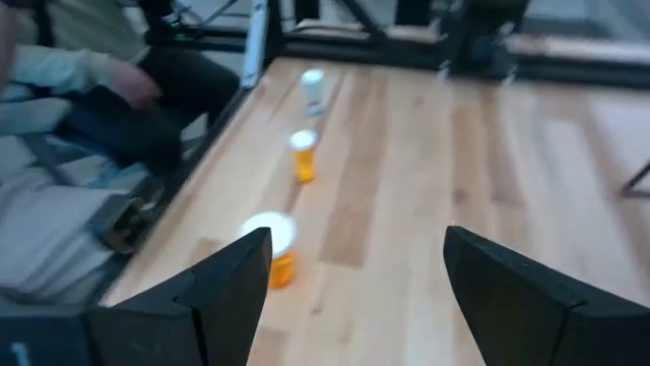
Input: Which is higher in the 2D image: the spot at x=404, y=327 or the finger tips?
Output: The finger tips
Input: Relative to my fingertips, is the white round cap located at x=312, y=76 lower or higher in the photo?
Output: Higher
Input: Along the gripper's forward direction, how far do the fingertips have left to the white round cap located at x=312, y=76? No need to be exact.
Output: 39 centimeters
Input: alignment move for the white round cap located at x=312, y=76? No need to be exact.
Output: Left by 4 centimeters, then up by 3 centimeters
